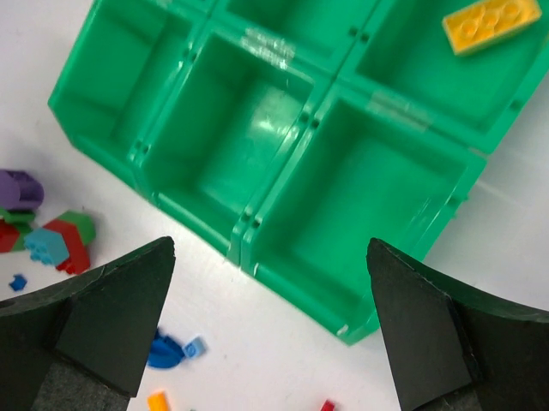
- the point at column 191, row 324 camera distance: 37cm
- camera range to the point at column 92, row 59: 33cm
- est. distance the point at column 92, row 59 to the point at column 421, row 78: 32cm
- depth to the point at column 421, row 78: 30cm
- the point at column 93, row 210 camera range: 41cm
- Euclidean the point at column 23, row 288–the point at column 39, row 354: 48cm
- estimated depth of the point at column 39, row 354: 7cm
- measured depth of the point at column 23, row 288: 44cm
